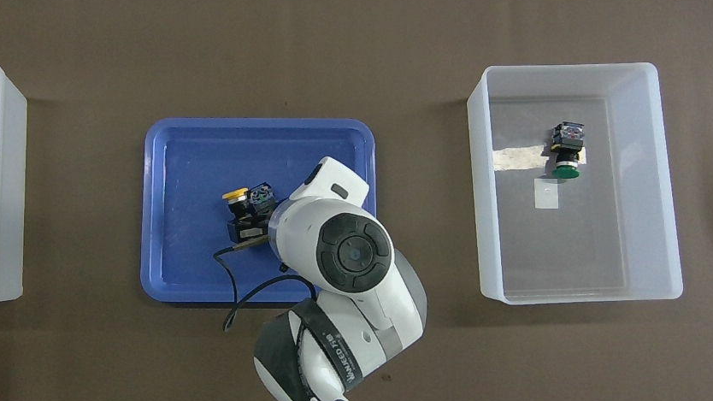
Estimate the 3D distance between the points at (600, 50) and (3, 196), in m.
0.920
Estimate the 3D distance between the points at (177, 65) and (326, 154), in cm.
26.9
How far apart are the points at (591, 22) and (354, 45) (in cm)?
37.8
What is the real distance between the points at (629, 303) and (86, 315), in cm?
79.8
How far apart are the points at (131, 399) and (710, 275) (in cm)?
87.2
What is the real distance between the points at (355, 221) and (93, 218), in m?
0.496
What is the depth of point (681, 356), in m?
0.856
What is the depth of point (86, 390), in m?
0.847
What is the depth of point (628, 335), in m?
0.860
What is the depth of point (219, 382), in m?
0.848
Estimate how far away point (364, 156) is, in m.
0.871
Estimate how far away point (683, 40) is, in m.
0.928
